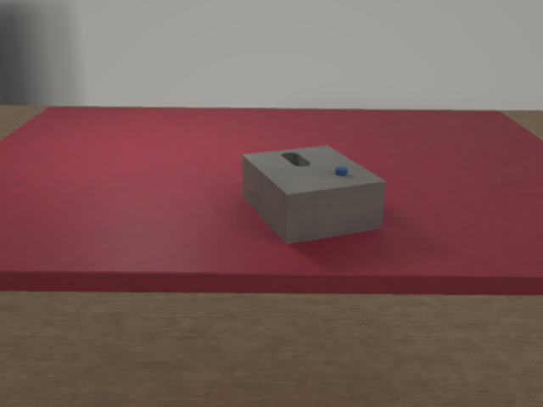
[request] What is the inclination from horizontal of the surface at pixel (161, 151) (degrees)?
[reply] 0
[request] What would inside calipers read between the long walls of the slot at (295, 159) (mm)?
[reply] 29
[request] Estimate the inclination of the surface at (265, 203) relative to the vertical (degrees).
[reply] 0
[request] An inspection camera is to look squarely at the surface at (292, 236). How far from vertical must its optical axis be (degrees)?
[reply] 90
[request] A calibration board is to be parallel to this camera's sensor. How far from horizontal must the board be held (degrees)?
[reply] 68
